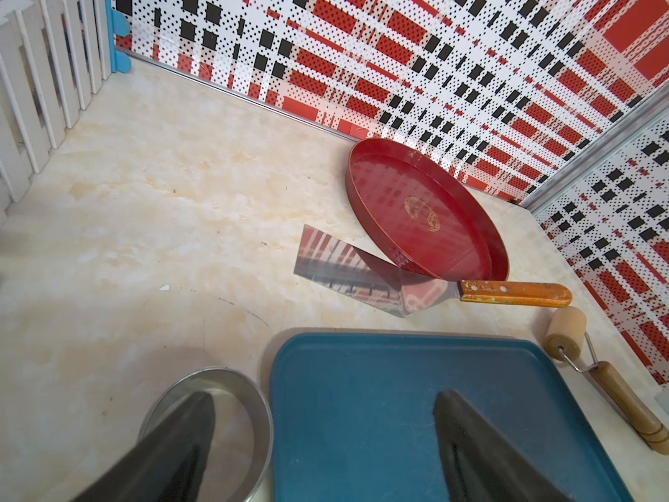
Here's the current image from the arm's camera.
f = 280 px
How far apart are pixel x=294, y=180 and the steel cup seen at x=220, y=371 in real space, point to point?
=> roughly 25.1 centimetres
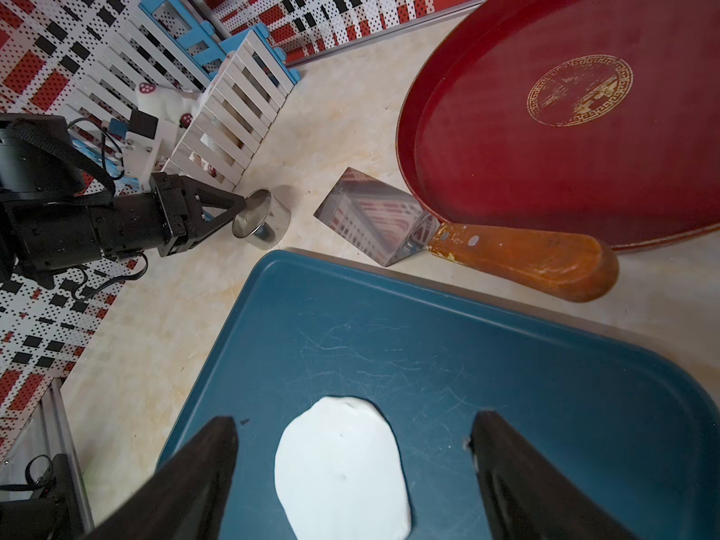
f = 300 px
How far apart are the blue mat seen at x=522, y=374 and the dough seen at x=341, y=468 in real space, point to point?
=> roughly 13.9 centimetres
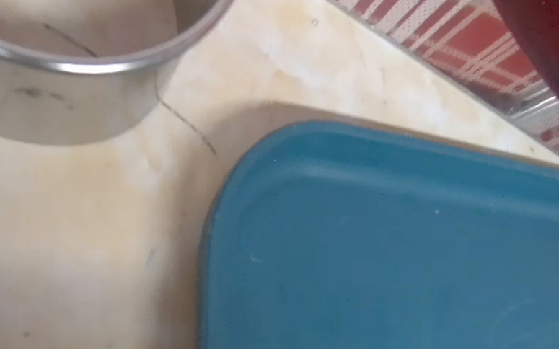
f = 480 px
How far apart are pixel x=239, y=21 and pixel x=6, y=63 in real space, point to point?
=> roughly 7.7 centimetres
